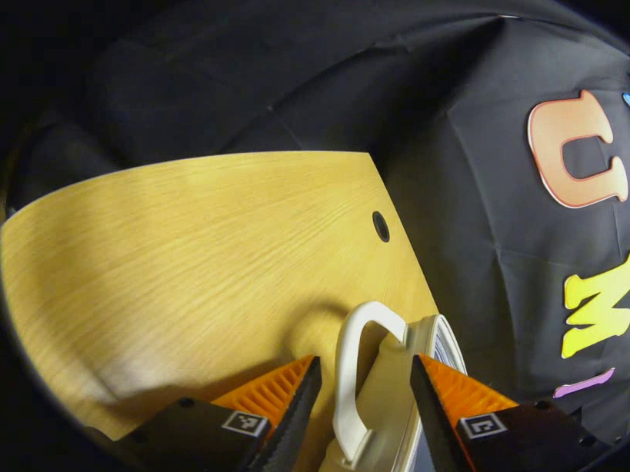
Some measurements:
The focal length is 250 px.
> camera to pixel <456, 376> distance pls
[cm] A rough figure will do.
~8 cm
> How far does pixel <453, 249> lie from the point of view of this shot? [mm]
~430 mm
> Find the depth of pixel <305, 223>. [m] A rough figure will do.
~0.19 m
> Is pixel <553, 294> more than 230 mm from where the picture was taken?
yes
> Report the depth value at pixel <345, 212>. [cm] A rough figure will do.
~26 cm
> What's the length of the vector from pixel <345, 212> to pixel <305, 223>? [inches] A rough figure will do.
~3 in
